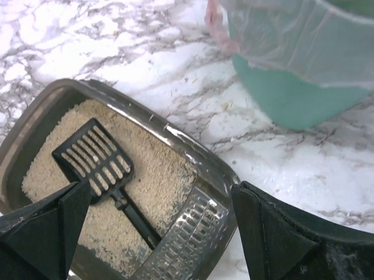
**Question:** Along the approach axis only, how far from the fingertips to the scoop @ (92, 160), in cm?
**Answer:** Approximately 17.7 centimeters.

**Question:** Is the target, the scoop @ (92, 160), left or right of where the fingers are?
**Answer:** Left.

